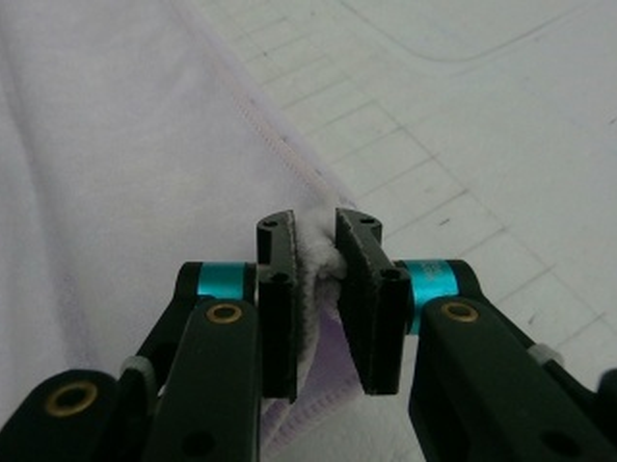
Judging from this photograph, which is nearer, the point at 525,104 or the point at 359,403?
the point at 359,403

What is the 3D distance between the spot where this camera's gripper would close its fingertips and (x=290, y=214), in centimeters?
1.5

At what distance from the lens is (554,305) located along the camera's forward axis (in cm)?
14.2

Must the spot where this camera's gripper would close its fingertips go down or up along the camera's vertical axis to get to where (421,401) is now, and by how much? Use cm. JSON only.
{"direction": "down", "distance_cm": 2.1}

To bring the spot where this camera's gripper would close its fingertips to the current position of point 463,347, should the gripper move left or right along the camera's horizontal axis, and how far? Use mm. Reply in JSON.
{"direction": "right", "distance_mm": 24}

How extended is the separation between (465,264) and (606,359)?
79mm

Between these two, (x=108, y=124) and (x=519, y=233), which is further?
(x=108, y=124)

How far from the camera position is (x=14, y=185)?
16.7 cm

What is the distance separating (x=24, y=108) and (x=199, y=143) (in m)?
0.095

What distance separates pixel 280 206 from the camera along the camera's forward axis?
0.160 meters

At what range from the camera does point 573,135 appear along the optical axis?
0.178m

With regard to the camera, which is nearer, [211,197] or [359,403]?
[359,403]

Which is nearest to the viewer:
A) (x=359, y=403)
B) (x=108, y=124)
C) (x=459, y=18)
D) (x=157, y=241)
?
(x=359, y=403)

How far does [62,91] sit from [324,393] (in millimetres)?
189

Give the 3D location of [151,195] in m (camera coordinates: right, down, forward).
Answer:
(-0.063, -0.014, 0.162)

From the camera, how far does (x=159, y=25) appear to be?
0.720 ft

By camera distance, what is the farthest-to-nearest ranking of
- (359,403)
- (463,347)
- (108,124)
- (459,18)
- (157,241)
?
(459,18) > (108,124) > (157,241) > (359,403) > (463,347)

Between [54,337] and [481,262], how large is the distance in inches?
5.82

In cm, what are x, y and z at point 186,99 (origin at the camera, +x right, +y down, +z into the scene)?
(-5.7, -6.1, 18.9)

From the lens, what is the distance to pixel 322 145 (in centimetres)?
17.6

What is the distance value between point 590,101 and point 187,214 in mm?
175

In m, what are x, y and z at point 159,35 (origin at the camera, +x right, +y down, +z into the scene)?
(-0.079, -0.104, 0.215)

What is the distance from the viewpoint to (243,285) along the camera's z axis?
0.271ft

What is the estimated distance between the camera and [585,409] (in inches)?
2.42

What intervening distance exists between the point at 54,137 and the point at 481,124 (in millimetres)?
187

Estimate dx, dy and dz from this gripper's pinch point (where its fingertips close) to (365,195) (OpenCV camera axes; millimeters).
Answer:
(23, -22, 51)

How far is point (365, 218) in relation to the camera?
11.0 cm
